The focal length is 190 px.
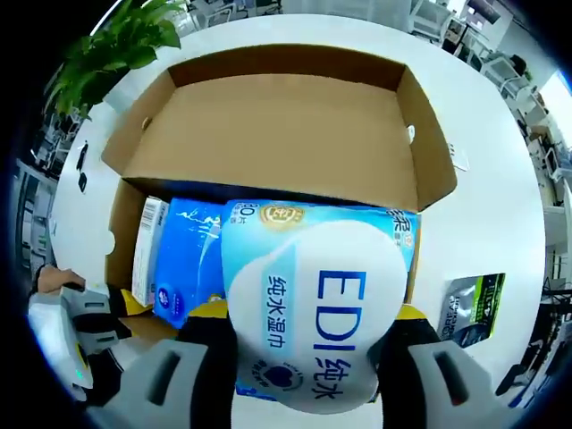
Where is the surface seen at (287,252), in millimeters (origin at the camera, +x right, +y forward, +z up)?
(-4, 69, -13)

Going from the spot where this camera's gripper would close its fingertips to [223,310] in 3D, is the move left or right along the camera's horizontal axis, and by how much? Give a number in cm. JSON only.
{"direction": "left", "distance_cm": 5.0}

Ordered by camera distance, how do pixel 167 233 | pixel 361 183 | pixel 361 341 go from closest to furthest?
pixel 361 341, pixel 361 183, pixel 167 233

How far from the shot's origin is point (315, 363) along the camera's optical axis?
0.211ft

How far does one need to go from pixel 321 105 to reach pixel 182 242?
17.5 centimetres

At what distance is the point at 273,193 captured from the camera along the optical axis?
127mm

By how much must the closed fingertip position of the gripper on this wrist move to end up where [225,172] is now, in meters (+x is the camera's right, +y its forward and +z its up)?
(-0.065, 0.002, 0.089)

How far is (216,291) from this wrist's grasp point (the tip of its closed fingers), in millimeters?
79

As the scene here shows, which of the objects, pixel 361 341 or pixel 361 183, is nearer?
pixel 361 341

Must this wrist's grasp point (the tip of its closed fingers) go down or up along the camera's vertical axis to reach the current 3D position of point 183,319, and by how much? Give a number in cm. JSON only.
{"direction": "down", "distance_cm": 3.8}

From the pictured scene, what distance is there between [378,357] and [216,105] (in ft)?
0.768

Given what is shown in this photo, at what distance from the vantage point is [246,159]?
0.132 meters

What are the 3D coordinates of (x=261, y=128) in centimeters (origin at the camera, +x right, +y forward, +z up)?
(-3.0, 14.0, 7.4)

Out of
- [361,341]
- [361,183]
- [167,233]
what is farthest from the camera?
[167,233]

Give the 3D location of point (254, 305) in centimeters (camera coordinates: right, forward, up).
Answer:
(-1.8, 7.0, -3.5)

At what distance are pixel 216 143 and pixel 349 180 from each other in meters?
0.110

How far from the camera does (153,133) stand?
0.490 ft

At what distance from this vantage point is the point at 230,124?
0.472 ft

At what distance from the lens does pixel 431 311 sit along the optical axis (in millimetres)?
171

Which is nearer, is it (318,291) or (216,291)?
(318,291)

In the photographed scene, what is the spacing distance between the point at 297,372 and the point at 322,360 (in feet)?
0.045

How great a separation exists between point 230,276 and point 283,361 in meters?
0.045

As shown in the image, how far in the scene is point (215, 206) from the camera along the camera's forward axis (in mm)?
156

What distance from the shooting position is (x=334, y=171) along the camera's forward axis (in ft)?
0.415

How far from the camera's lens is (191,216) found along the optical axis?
15.4 cm

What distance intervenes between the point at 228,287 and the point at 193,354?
0.111 feet

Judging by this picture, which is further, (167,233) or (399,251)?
(167,233)
